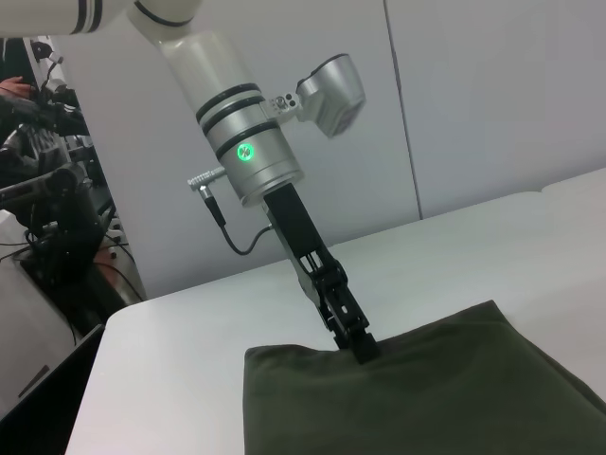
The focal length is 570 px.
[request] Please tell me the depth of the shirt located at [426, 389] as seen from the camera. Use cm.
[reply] 40.8cm.
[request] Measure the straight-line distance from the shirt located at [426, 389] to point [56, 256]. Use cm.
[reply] 140.6cm.
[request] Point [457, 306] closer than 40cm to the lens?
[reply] No.
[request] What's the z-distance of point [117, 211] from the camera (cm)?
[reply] 74.8cm.
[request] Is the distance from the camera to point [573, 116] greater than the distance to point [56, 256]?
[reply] No.
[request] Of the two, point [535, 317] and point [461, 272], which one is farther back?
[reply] Point [461, 272].
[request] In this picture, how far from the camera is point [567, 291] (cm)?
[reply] 51.7cm.
